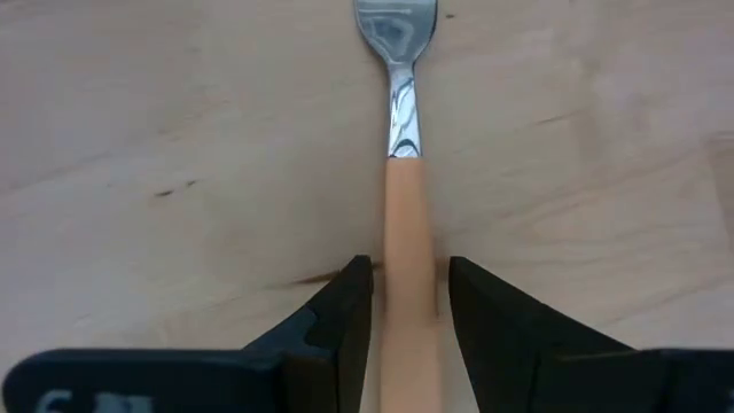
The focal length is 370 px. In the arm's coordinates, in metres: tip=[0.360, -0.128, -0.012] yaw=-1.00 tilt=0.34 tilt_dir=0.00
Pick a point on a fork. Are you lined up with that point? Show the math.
Fork: at (408, 207)
Going straight down, the gripper lands at: (404, 275)
Offset right in the picture ≈ 0.000 m
Offset up in the picture ≈ 0.020 m
Picture right, in the arm's axes = (cos(yaw), sin(yaw)) = (cos(-1.00), sin(-1.00)) = (0.540, -0.841)
Picture up, in the arm's axes = (-sin(yaw), cos(yaw)) = (0.841, 0.540)
Move = offset right · picture right + offset up · picture up = 0.000 · (0.540, -0.841) + 0.020 · (0.841, 0.540) = (0.017, 0.011) m
New position = tip + move = (0.360, -0.128) + (0.017, 0.011) = (0.377, -0.117) m
Length of the move = √(0.017² + 0.011²) = 0.02025 m
Lined up (within 0.02 m)? 0.02025 ≥ 0.02, so no
